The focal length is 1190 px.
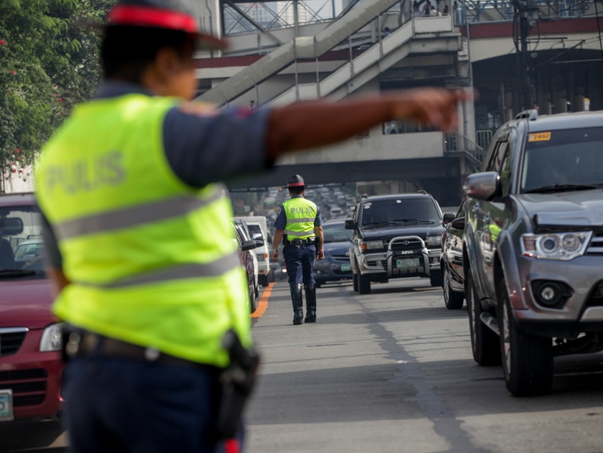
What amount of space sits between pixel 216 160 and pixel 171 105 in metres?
0.23

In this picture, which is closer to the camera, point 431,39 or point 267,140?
point 267,140

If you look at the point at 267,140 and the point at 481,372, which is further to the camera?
the point at 481,372

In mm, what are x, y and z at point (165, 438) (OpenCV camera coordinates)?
(-312, 488, 2740)

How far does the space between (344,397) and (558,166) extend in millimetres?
2403

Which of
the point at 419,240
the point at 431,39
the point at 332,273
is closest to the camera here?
the point at 419,240

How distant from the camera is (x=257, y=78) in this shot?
58.9 m

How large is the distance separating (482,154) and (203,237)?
55.9 metres

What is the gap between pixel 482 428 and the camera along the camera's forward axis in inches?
290

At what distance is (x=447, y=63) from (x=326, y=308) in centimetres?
4180

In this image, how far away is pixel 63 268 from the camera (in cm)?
345

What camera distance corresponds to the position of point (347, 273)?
97.4 ft

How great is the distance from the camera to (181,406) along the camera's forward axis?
2.75 metres

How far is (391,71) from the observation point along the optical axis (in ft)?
200

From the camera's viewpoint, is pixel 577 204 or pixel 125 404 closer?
pixel 125 404

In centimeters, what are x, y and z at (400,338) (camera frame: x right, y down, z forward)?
(109, 124, 1313)

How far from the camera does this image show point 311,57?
58.9 metres

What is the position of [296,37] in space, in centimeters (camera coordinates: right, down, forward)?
(-26, -977, 6159)

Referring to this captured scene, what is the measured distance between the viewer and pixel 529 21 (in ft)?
136

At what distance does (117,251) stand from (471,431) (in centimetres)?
489

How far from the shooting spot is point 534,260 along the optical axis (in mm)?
7886

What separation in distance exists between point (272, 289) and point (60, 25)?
10.2 meters

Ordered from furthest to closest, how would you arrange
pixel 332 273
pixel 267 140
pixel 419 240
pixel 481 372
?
pixel 332 273 → pixel 419 240 → pixel 481 372 → pixel 267 140
